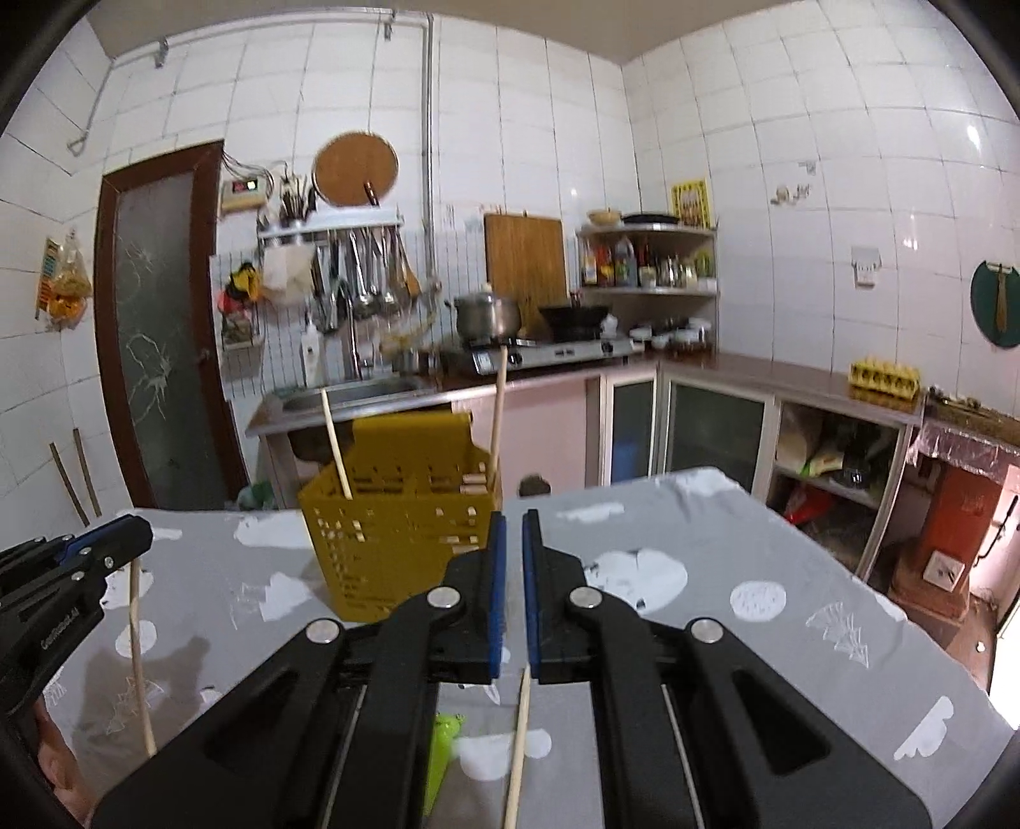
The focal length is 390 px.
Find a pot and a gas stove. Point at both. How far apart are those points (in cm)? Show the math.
Pot: pixel (486, 317), depth ≈ 135.6 cm
Gas stove: pixel (479, 361), depth ≈ 125.1 cm
Difference in the image plane ≈ 17.2 cm
Depth difference = 135.6 - 125.1 = 10.5 cm
Distance = √(difference in the image plane² + depth difference²) = √(17.2² + 10.5²) = 20.2 cm
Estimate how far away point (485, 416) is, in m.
1.259
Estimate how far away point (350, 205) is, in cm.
133.6
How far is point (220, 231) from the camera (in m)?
1.110
